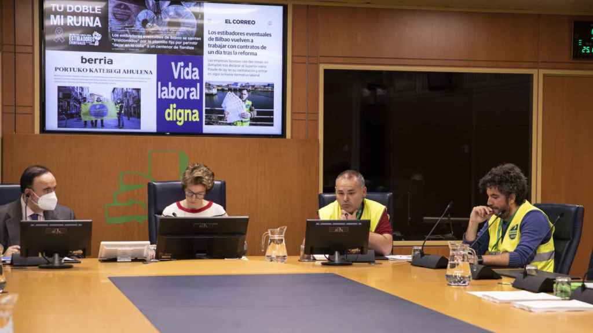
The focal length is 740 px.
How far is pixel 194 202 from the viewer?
502 centimetres

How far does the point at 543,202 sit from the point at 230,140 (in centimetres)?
304

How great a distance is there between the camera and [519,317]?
252 cm

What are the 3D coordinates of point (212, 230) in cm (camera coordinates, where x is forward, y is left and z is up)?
(431, 49, -38)

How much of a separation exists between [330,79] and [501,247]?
2.84 meters

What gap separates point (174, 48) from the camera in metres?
6.38

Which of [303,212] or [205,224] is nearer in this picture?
[205,224]

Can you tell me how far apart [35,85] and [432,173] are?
3611mm

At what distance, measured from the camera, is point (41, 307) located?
2.71 meters

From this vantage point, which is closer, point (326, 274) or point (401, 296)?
point (401, 296)

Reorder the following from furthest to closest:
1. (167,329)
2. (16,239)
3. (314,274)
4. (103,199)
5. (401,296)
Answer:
1. (103,199)
2. (16,239)
3. (314,274)
4. (401,296)
5. (167,329)

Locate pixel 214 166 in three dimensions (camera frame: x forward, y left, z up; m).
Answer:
(6.38, 0.71, 0.00)

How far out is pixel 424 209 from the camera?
6.91 meters

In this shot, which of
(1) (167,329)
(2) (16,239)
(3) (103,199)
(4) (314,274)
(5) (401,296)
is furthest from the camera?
(3) (103,199)

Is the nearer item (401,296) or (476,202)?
(401,296)

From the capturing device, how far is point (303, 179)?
655 cm

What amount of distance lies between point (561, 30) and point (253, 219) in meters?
3.43

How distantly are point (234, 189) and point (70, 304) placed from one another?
371cm

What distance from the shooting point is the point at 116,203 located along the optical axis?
6.18 meters

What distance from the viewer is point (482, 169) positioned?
23.1ft

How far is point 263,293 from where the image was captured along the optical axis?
306 cm

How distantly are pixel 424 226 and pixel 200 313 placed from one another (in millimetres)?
4513

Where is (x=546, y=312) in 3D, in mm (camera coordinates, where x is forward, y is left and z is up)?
(2619, -887, -518)
